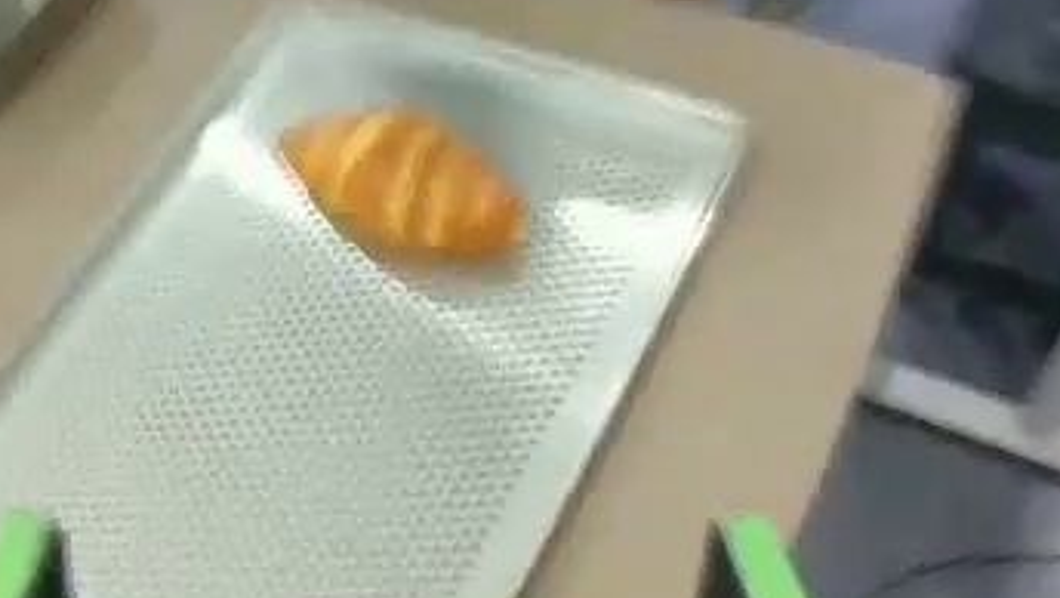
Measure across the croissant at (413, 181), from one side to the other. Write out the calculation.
True span ≈ 10.7 cm
Opposite edges: (303, 181), (503, 181)
Span in the image = 503 - 303 = 200 px
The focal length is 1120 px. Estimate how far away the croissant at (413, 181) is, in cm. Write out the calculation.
Depth = focal length × true span / span in the image = 1120 × 10.7 / 200 = 59.9 cm
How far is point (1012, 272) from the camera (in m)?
1.316
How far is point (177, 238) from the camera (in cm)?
62.7
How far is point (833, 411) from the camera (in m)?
0.484
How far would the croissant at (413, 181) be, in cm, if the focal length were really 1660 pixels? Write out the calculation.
Depth = focal length × true span / span in the image = 1660 × 10.7 / 200 = 88.8 cm
